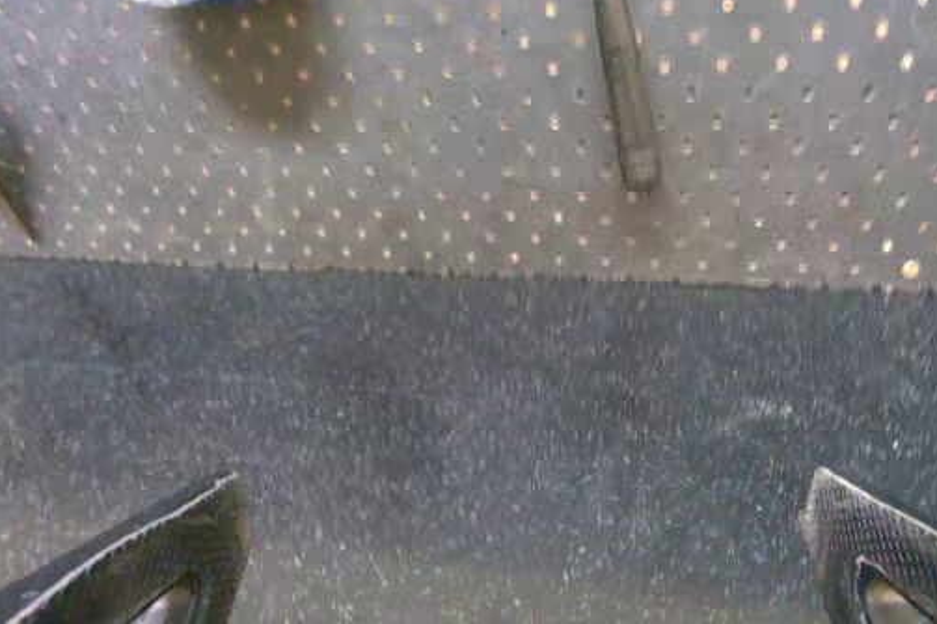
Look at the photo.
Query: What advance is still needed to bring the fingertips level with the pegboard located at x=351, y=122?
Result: Approximately 0.25 m.
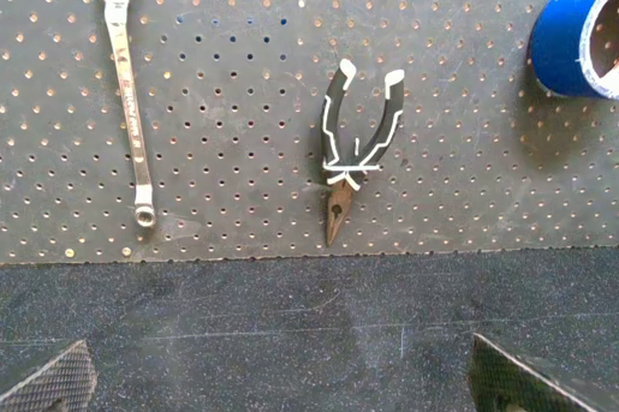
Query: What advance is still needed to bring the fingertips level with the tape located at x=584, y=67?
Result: Approximately 0.24 m.
